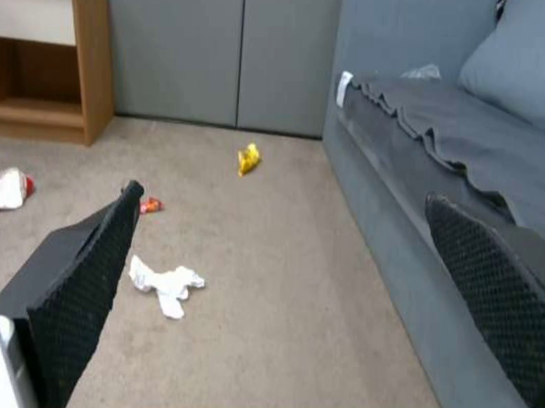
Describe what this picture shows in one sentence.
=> A gripper with black textured fingers is in a room with a beige floor scattered with small bits of litter, beside a grey-blue sofa, grey cabinet doors and a wooden shelf unit.
Which is nearer in depth, the point at 359,346 or the point at 328,63?
=> the point at 359,346
Nearer to camera: the tissue @ 165,283, or the point at 140,341?
=> the point at 140,341
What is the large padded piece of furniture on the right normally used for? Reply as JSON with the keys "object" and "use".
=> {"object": "sofa", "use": "sitting or lounging on"}
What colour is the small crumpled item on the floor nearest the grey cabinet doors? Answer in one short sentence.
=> It is yellow.
Kindly provide the distance between the tissue @ 165,283 and the point at 488,5.
=> ~1.29m
If I'm looking through this camera, how far away is the point at 403,53?
=> ~1.23m
